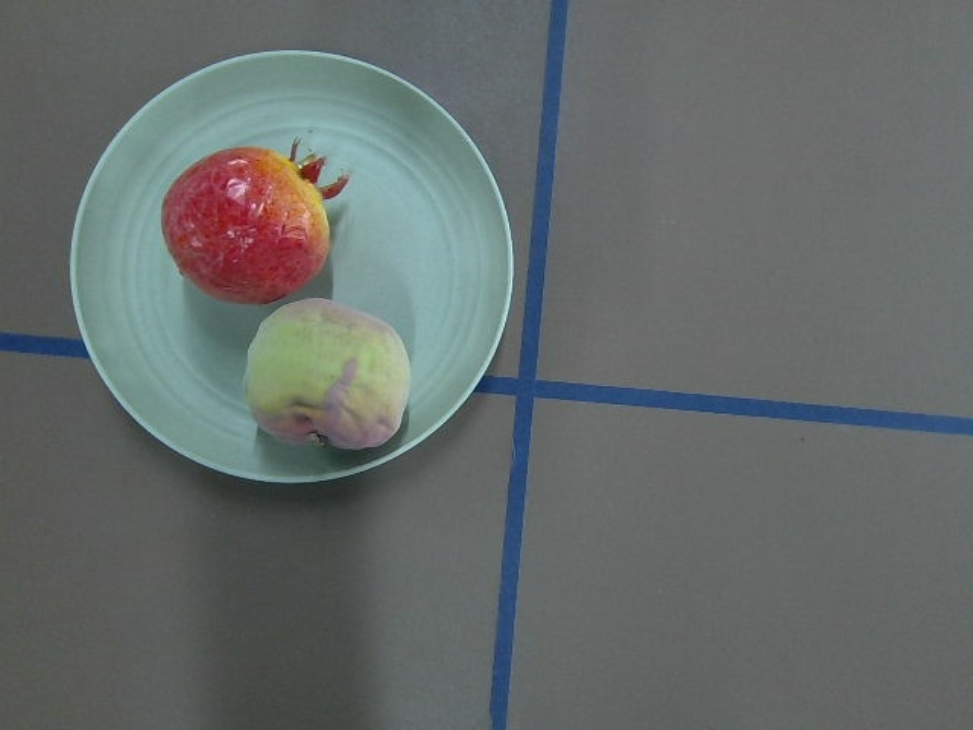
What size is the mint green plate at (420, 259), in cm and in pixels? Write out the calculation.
Physical size ≈ 22.9 cm
Edge pixels: (70, 266), (511, 266)
Apparent size = 511 − 70 = 441 px
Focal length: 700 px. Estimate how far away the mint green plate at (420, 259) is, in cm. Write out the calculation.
Depth = focal length × physical size / apparent size = 700 × 22.9 / 441 = 36.3 cm
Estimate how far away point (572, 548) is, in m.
0.393
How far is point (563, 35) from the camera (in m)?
0.413
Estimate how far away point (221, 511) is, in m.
0.381
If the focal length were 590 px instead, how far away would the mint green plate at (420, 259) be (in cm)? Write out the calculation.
Depth = focal length × physical size / apparent size = 590 × 22.9 / 441 = 30.6 cm
